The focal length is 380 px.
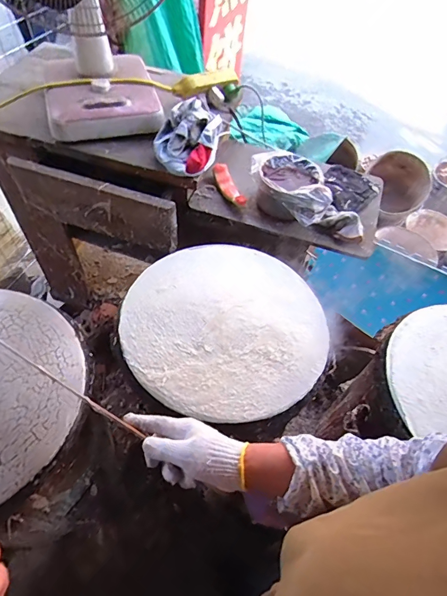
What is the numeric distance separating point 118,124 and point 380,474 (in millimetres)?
812

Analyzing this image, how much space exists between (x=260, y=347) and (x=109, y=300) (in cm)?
86.9

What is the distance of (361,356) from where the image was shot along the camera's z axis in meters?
1.298

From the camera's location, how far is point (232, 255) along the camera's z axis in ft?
2.576

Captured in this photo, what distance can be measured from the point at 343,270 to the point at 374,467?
1.115 m

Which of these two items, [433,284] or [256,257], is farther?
[433,284]

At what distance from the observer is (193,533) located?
1.287 metres

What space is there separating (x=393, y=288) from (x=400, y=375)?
2.920 feet

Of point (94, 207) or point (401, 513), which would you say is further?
point (94, 207)

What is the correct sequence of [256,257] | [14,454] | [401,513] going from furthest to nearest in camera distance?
1. [256,257]
2. [14,454]
3. [401,513]

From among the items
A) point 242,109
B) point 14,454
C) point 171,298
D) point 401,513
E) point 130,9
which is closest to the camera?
point 401,513

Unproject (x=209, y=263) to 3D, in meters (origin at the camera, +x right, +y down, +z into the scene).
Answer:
(-0.028, -0.070, 0.766)

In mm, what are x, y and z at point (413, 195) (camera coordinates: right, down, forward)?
(1090, -587, 2196)

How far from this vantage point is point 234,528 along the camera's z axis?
131.2 centimetres

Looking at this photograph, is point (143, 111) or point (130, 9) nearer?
point (143, 111)

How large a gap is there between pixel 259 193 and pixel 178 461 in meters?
0.596

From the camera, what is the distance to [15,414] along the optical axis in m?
0.565

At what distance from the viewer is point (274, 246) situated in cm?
88.8

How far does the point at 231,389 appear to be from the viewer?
62.4 centimetres

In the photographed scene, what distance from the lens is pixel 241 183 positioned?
947 millimetres

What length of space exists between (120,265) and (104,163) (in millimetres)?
676

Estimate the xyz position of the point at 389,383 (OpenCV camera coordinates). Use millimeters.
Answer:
(291, 150, 669)

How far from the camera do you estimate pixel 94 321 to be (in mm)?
1371
